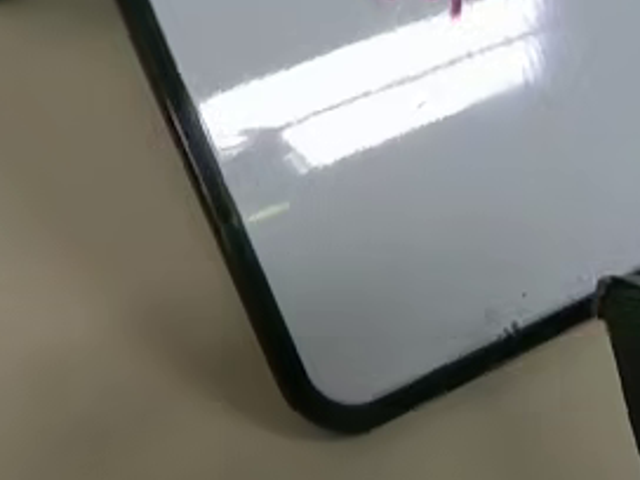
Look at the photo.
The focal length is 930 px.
In this image, the depth of the spot at <445, 180> is roughly 0.174 m.
In this image, the depth of the spot at <624, 262> is roughly 0.184 m.
In this image, the depth of the spot at <500, 356> is roughly 0.173 m.
In this image, the depth of the spot at <563, 184> is roughly 0.182 m.
In this image, the depth of the spot at <532, 217> is roughly 0.179 m.
